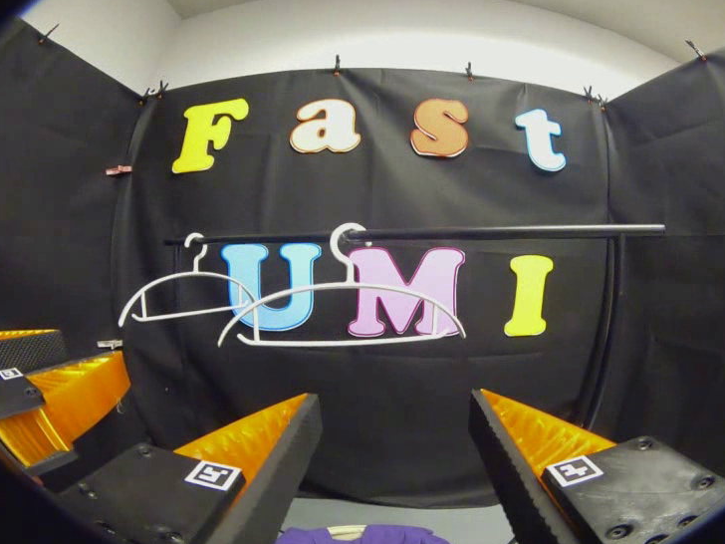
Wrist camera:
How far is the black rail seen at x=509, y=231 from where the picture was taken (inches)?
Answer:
approximately 13.9 inches
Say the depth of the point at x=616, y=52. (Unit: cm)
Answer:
approximately 105.2 centimeters
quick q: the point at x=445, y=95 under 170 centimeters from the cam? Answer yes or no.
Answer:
yes
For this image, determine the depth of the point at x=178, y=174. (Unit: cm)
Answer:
approximately 93.3 centimeters
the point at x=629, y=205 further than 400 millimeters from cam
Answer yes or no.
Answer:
yes
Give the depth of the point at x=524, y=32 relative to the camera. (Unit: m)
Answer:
approximately 1.068 meters
